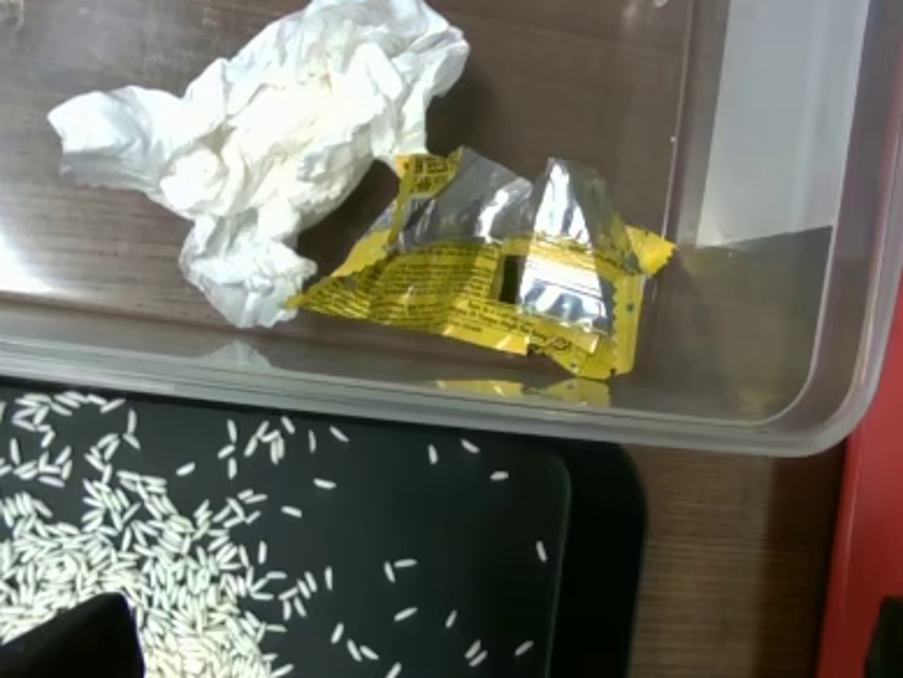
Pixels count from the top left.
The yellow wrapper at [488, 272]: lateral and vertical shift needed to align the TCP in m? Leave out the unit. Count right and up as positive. [+0.00, +0.01]
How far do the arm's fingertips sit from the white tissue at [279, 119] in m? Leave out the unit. 0.15
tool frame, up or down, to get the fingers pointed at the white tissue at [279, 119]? up
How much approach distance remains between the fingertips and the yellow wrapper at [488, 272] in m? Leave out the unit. 0.11
